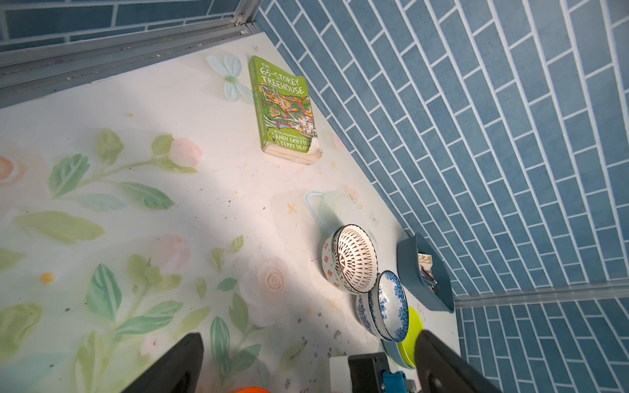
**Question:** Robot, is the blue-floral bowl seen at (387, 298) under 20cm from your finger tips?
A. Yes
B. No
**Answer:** B. No

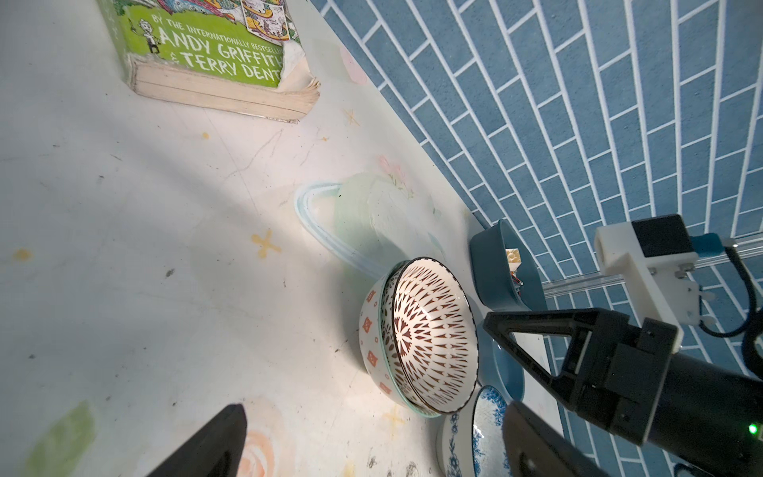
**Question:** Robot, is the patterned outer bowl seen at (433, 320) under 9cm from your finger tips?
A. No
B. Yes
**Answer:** A. No

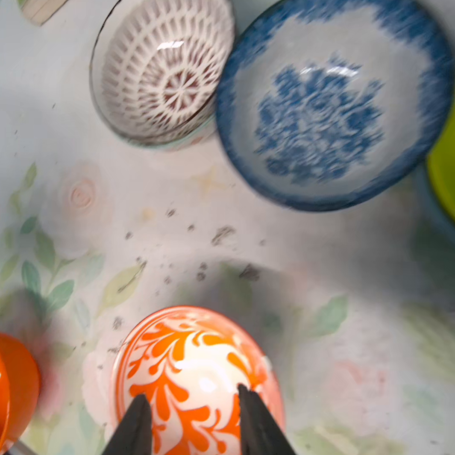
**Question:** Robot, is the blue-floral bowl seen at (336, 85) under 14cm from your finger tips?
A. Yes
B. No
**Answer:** B. No

